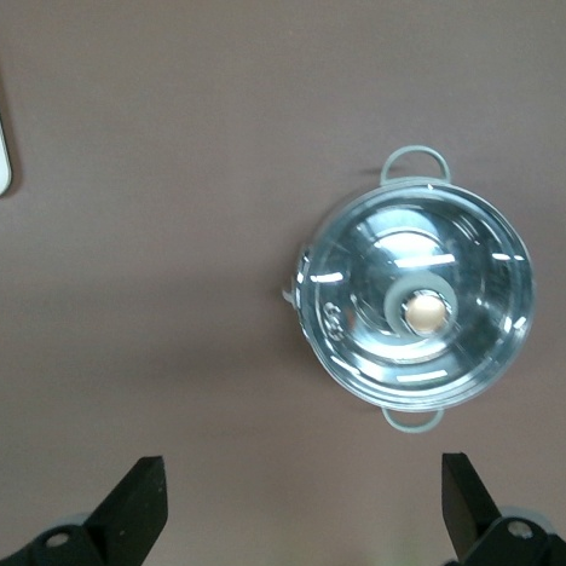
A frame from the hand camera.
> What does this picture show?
A round pot with a shiny see-through lid and two loop handles sits on a plain brownish surface, with two black gripper fingers at the bottom of the view.
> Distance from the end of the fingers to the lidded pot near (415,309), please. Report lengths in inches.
11.2
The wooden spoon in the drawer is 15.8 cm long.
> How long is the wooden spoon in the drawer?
15.8 cm
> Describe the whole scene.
A camera looks down on a plain brownish-grey surface where a round pot with a shiny lid, a pale central knob and two pale loop handles sits on the right. Two black gripper fingers reach in from the bottom corners. Part of a pale, rounded object shows at the left edge.
